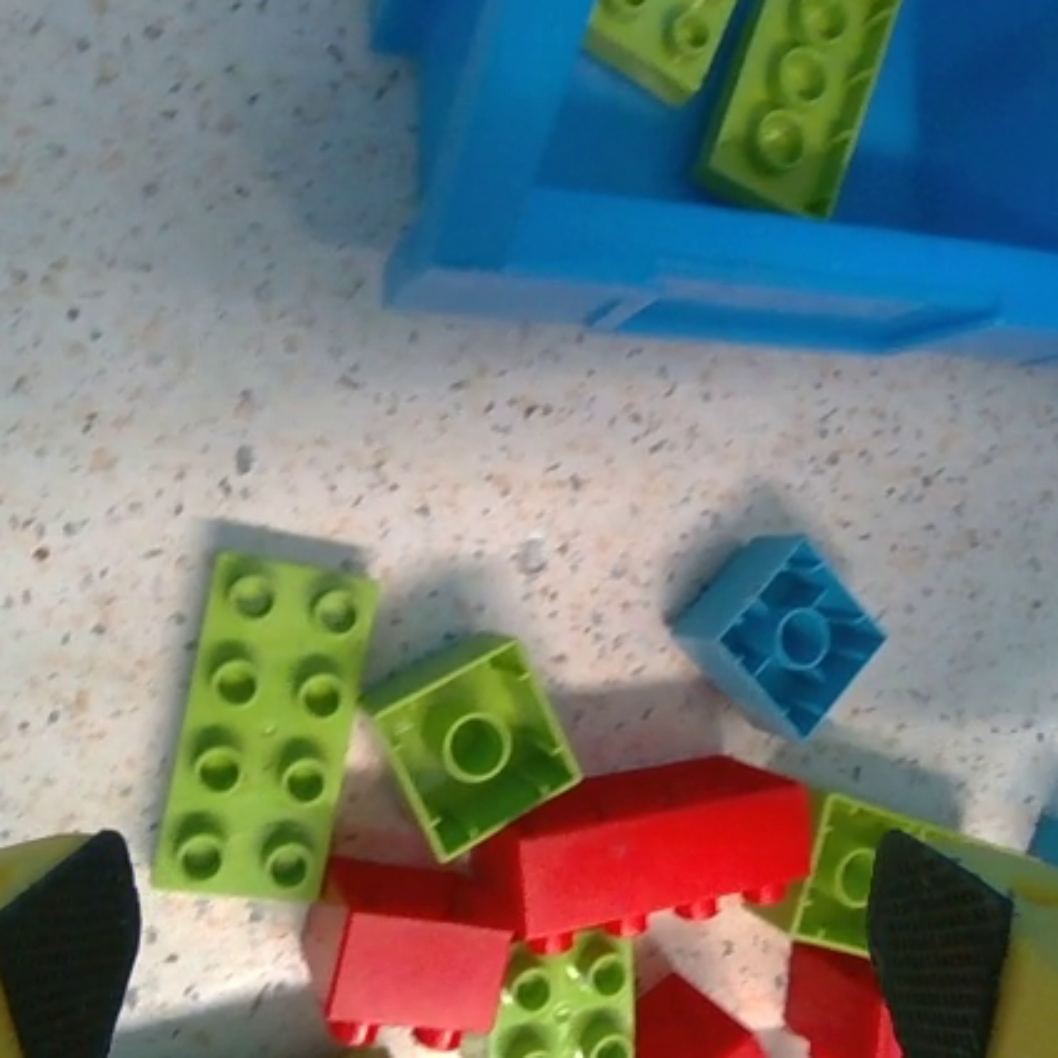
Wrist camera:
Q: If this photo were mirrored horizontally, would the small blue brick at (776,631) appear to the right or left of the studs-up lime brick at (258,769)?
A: left
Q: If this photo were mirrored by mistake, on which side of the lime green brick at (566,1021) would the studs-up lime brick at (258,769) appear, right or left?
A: right
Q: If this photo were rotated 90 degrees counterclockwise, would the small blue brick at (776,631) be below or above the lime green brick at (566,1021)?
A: above
